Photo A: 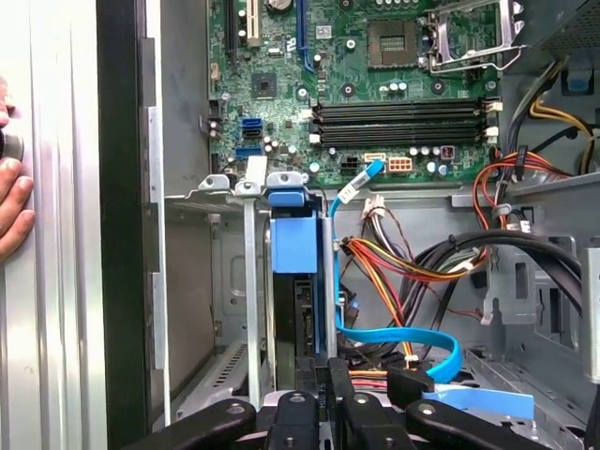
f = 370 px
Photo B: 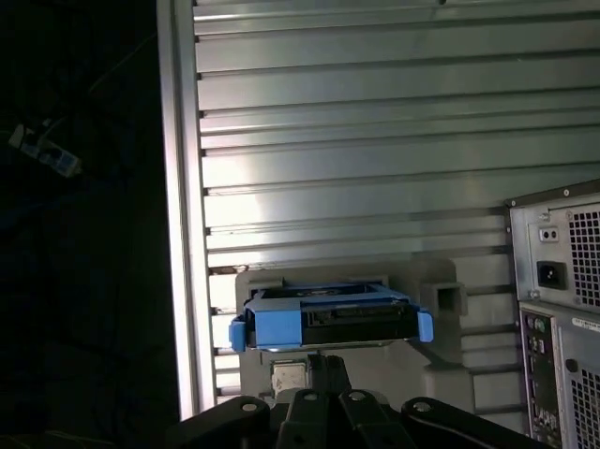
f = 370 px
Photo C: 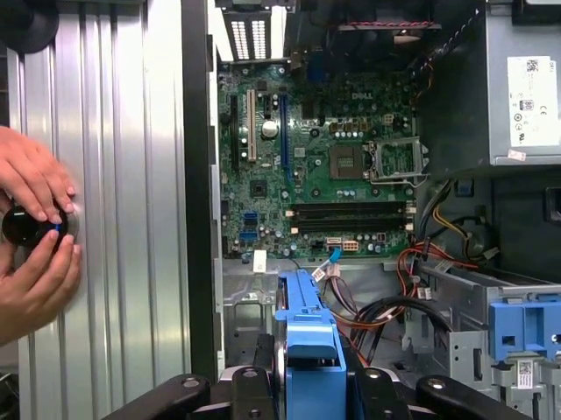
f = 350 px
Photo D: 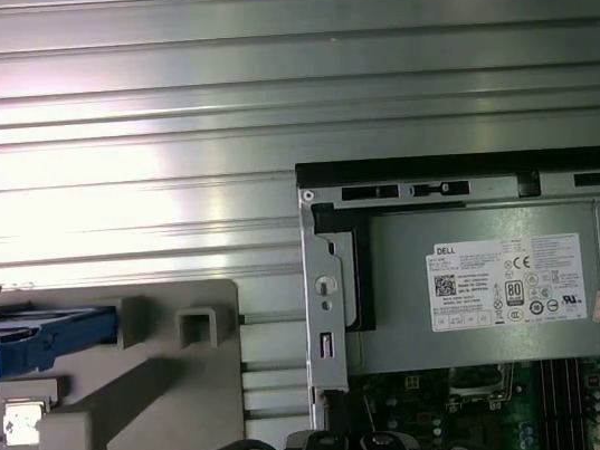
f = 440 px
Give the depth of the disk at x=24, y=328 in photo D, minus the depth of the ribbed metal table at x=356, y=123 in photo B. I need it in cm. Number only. -13.7
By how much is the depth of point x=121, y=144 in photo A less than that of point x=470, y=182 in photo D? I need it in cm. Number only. 3.9
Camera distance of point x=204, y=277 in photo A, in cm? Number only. 31.6
